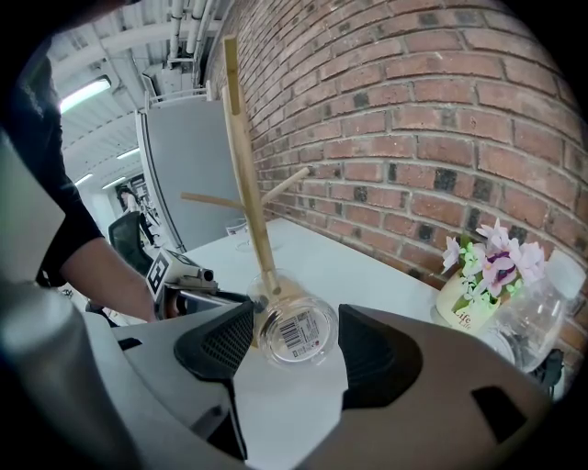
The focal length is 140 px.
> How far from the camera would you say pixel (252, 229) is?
0.155 meters
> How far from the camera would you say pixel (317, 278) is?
0.334 meters
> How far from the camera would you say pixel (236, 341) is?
0.069 meters
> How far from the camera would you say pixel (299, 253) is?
0.434 meters
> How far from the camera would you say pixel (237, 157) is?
0.118 meters
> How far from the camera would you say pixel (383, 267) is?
0.328 meters
